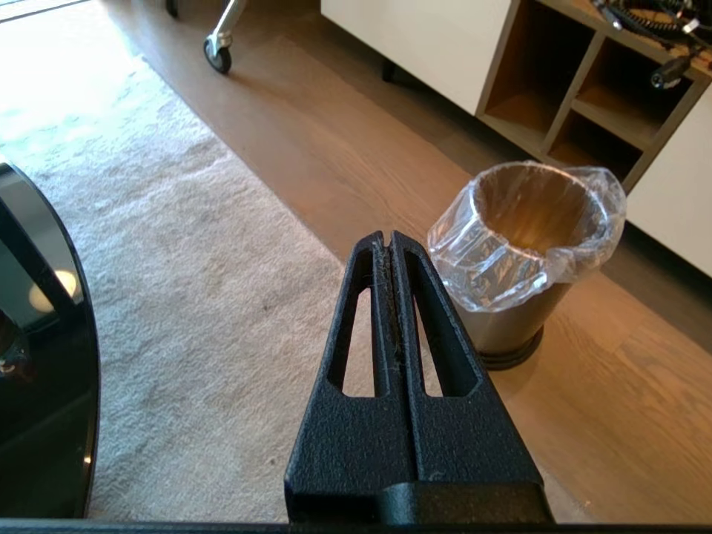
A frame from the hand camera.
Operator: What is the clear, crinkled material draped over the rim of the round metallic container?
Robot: A clear plastic liner bag
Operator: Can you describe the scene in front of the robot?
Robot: The view looks down on a room with a wooden floor partly covered by a pale rug. A lined metallic bin stands in front of low white and wood furniture with open compartments, and some black cables lie on top. A dark, glossy surface with a curved edge is at the left, and a caster wheel is visible near the top.
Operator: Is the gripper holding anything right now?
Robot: No, its black fingers are closed together with nothing visible between them.
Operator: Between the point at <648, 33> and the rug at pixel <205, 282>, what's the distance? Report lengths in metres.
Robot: 0.884 meters
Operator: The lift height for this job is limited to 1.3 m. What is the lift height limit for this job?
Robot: 1.3 m
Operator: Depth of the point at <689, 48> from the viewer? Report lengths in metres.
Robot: 0.768 meters
